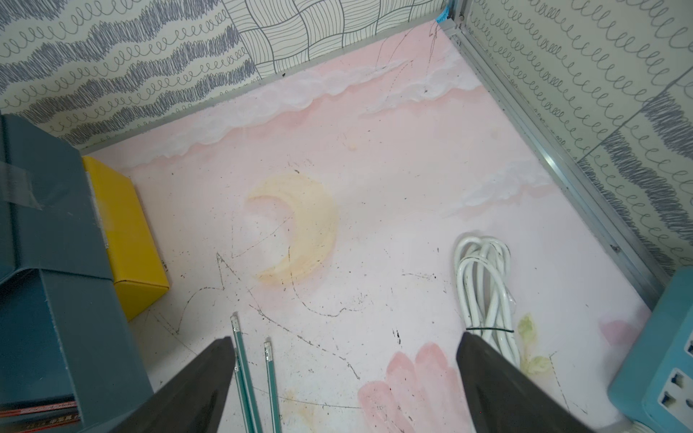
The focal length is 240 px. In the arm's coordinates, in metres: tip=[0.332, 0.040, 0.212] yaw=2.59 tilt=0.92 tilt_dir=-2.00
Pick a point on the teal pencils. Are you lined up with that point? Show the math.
Teal pencils: at (271, 382)
Going straight down, the gripper lands at: (370, 341)
Gap right in the image ≈ -0.108 m
Gap up in the image ≈ -0.038 m
Image right, in the arm's axes = (cos(yaw), sin(yaw)) = (cos(2.59), sin(2.59)) = (-0.852, 0.524)
Image up, in the arm's axes = (-sin(yaw), cos(yaw)) = (-0.524, -0.852)
Move = gap right × image right + gap up × image up = -0.108 × (-0.852, 0.524) + (-0.038) × (-0.524, -0.852) = (0.112, -0.024) m
New position = tip + move = (0.332, 0.040) + (0.112, -0.024) = (0.444, 0.016) m
Distance to move = √(0.112² + (-0.024)²) = 0.115 m
Lined up (within 0.02 m)? 0.115 ≥ 0.02, so no
